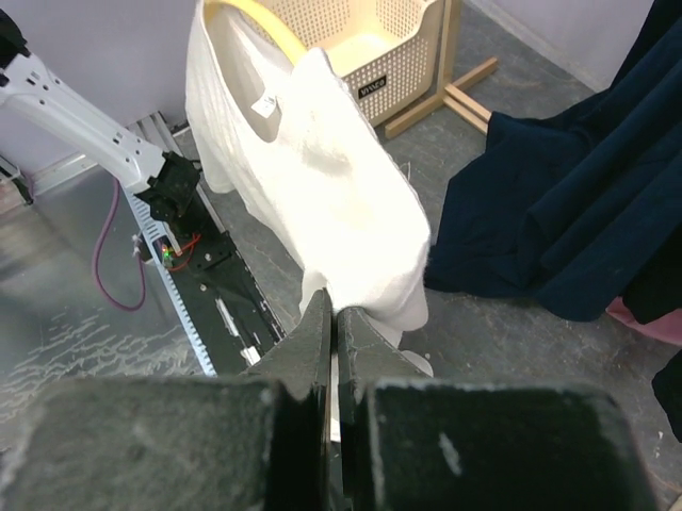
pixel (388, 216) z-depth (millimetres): 148
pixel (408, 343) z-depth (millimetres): 585
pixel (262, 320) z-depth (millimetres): 625
